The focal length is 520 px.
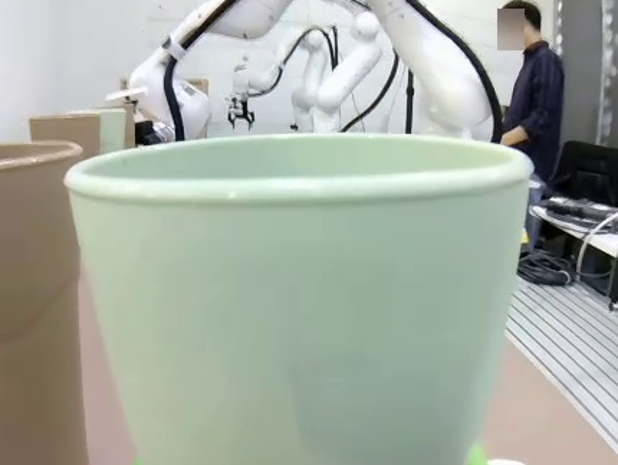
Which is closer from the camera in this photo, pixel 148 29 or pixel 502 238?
pixel 502 238

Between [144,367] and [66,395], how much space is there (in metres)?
0.126

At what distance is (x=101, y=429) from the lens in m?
0.259

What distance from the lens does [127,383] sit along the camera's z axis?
0.074m

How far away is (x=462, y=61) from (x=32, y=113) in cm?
275.0

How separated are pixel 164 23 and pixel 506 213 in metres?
3.801

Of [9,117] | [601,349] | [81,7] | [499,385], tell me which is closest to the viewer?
[499,385]

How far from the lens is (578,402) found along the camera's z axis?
57.5 cm

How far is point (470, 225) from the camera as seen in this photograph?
0.063 m

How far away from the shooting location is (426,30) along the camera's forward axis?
2.860 feet

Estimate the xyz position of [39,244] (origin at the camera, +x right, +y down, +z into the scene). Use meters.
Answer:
(-0.082, 0.003, 0.145)

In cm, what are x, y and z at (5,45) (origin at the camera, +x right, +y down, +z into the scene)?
(-157.6, -103.0, 231.1)

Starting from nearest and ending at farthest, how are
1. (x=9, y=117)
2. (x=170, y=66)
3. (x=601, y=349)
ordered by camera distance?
(x=601, y=349) → (x=170, y=66) → (x=9, y=117)

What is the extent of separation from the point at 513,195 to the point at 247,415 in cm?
4.7

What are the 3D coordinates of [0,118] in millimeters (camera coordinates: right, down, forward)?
(-1606, -632, 2371)

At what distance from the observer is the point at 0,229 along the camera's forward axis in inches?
5.18

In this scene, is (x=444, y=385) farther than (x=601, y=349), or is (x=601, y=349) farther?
(x=601, y=349)

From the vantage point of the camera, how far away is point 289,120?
327.4 cm

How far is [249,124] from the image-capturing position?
10.570 ft

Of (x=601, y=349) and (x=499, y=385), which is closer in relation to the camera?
(x=499, y=385)

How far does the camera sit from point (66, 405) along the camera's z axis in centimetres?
17.0

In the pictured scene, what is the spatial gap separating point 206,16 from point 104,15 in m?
2.894
